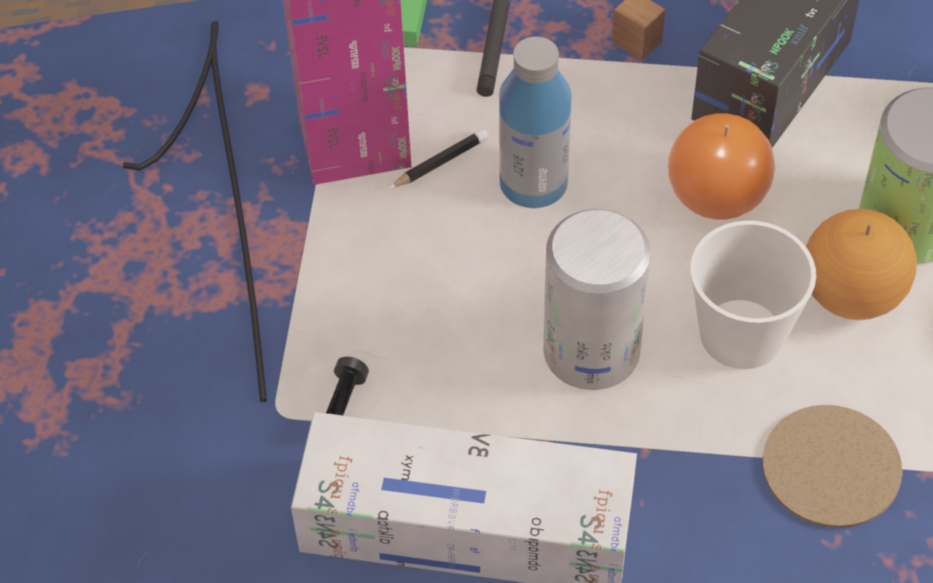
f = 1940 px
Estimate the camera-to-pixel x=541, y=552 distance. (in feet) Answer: roughly 4 feet
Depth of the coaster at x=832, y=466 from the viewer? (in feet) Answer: roughly 4 feet
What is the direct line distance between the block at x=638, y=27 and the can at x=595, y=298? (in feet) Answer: roughly 1 foot
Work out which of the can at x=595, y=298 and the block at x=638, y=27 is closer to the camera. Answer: the can
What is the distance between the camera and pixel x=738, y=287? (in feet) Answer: roughly 4 feet
